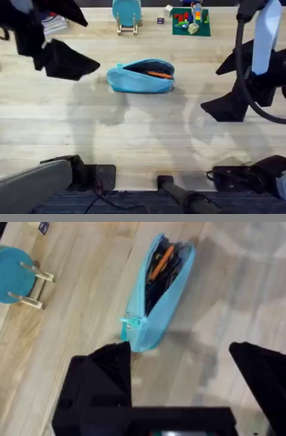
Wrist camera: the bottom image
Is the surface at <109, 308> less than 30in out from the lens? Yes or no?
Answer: yes
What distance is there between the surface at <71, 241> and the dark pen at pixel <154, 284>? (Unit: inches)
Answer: 9.1
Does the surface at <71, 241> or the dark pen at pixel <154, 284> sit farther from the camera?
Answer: surface at <71, 241>
